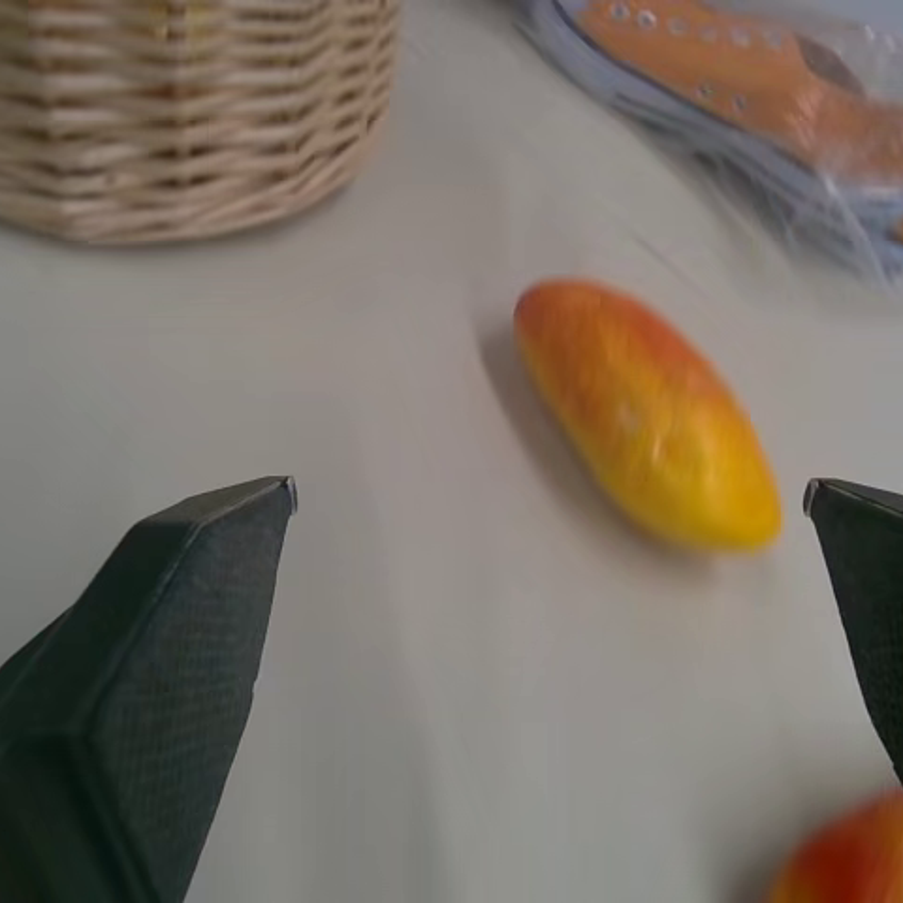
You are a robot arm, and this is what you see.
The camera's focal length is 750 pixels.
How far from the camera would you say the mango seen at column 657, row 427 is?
21.9 cm
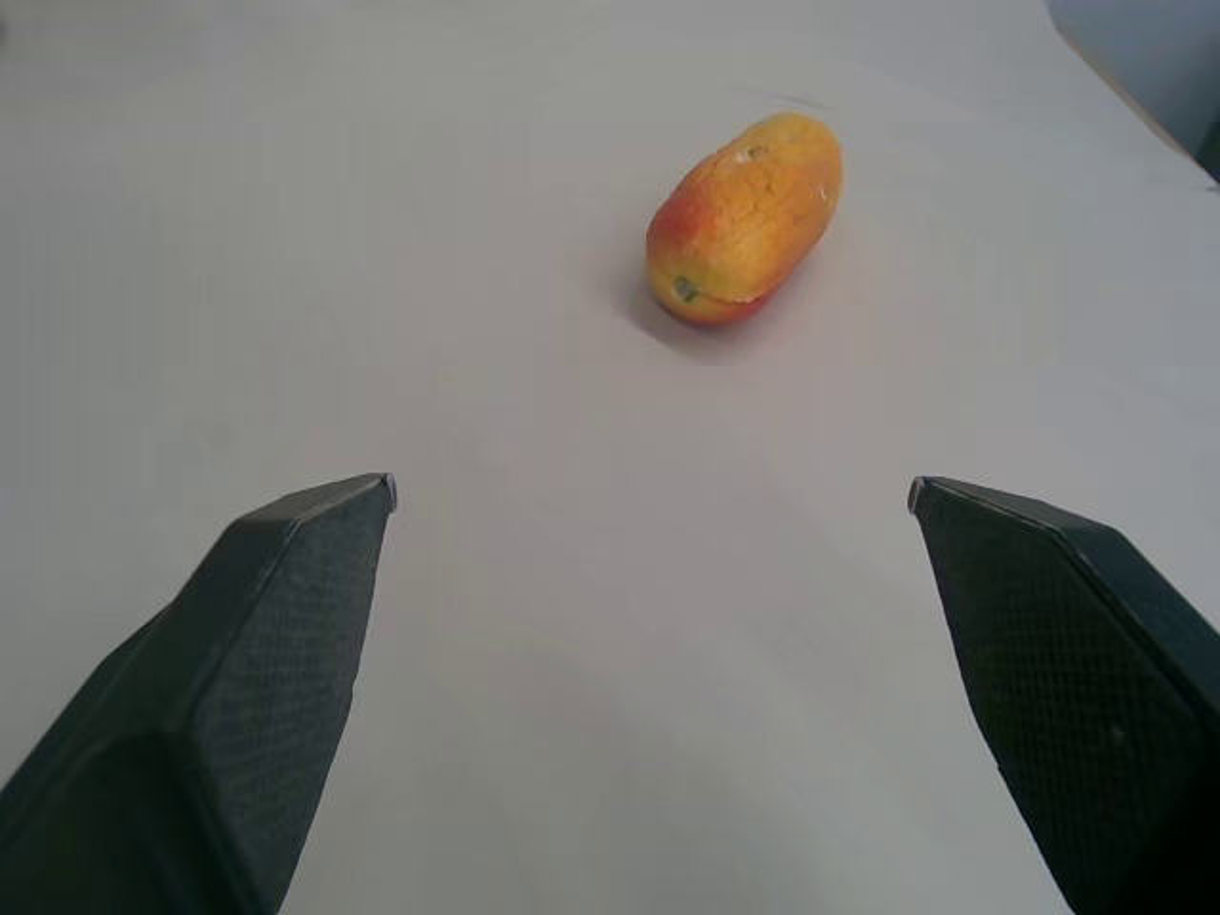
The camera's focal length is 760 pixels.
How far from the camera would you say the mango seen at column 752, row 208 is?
23.9 cm
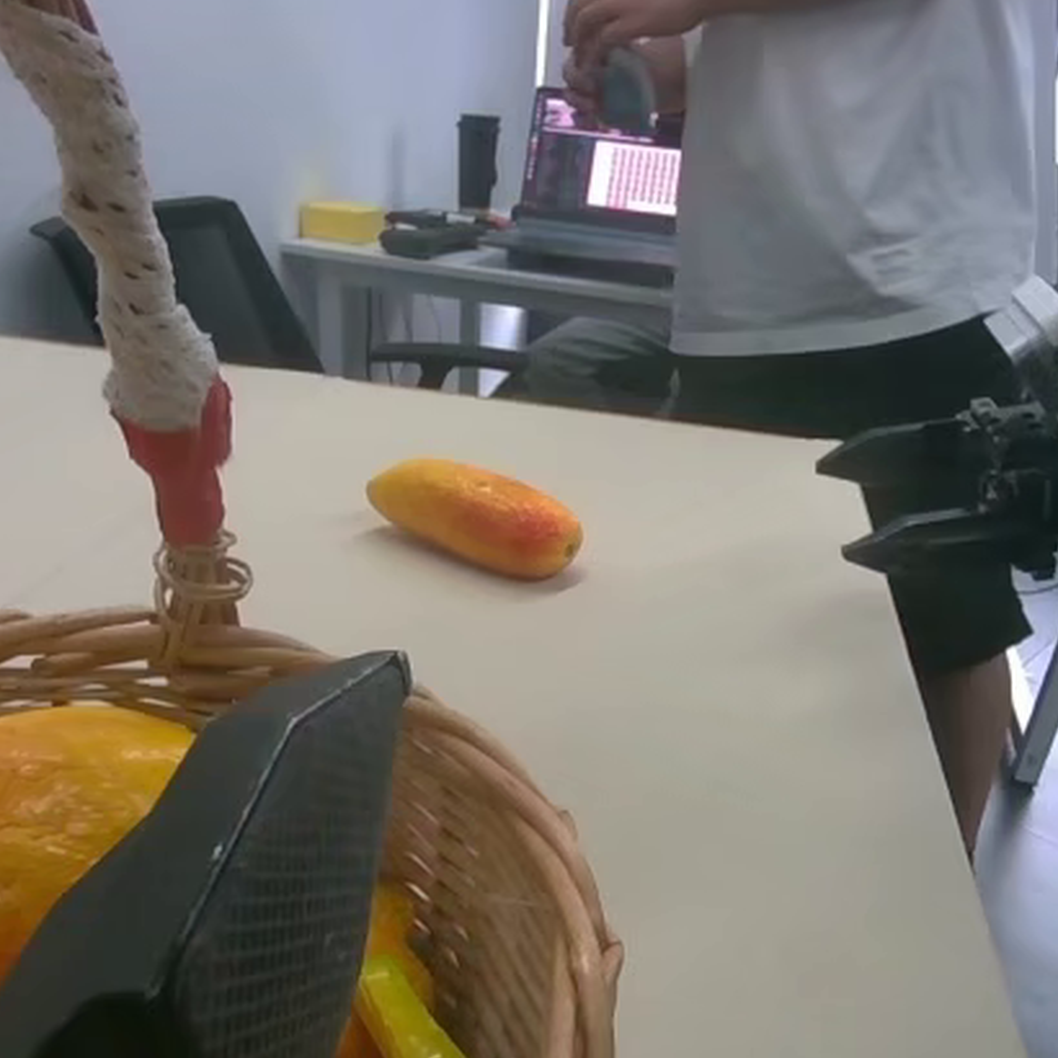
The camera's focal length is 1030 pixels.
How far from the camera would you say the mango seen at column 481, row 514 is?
49.0 cm
